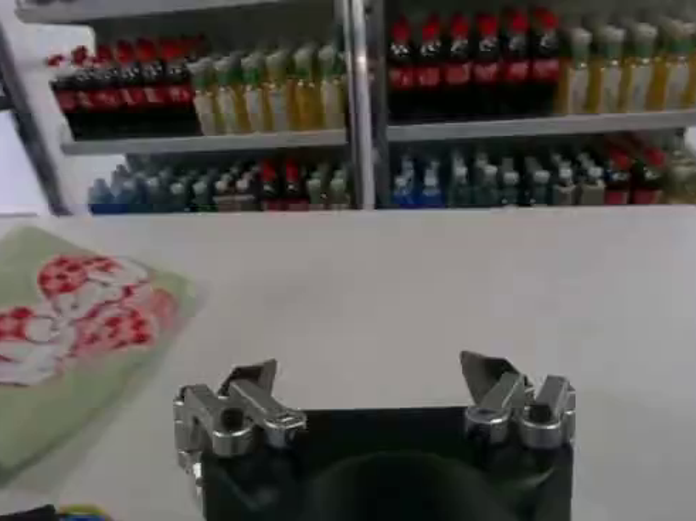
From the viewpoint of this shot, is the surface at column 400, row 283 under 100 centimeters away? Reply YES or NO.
YES.
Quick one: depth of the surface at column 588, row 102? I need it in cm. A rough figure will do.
118 centimeters.
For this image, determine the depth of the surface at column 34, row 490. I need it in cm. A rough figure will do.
Maybe 29 centimeters.
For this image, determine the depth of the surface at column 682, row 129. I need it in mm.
The camera is 1427 millimeters from the surface at column 682, row 129.
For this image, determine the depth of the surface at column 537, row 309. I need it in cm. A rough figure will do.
The depth is 41 centimeters.
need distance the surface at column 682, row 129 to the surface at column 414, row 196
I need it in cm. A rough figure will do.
They're about 88 centimeters apart.
